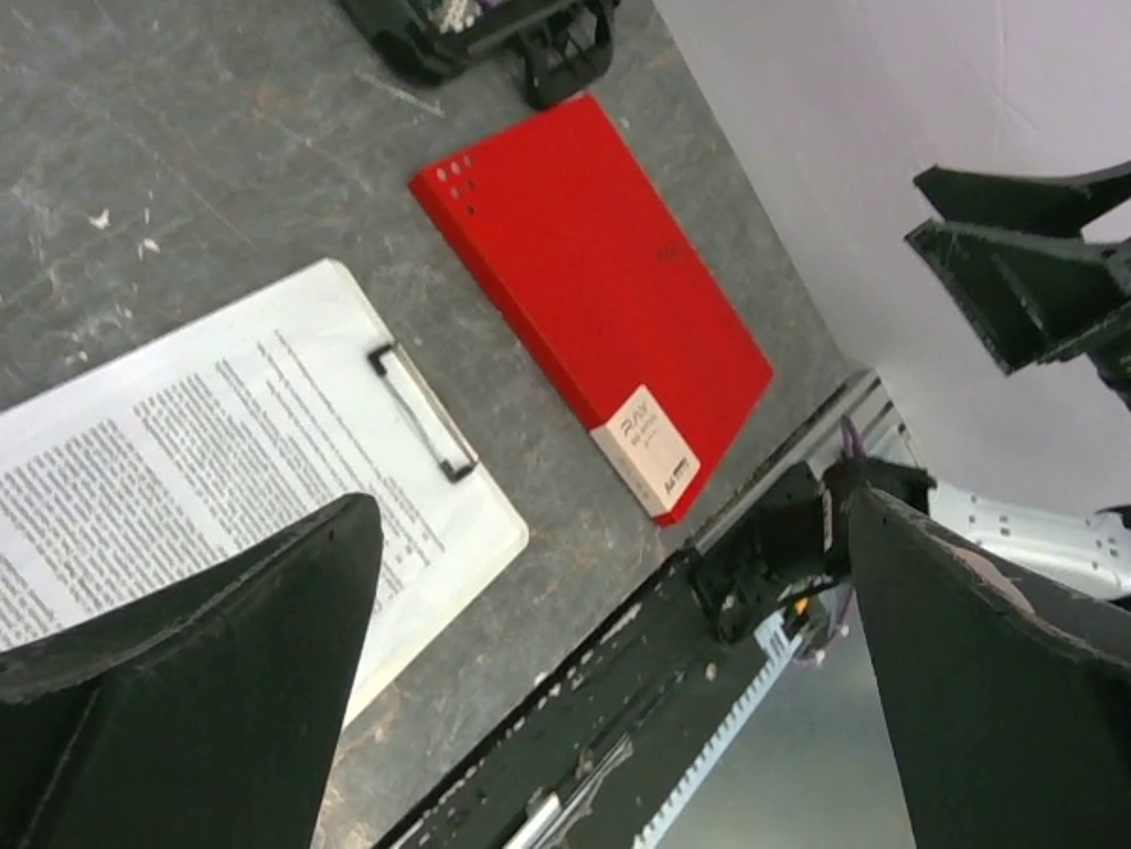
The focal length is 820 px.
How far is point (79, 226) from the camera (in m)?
0.41
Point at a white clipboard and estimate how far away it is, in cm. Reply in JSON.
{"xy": [266, 415], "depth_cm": 44.3}
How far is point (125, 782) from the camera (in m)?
0.07
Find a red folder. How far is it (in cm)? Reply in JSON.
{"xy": [544, 208], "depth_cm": 61.5}
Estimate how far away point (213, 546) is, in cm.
40.7
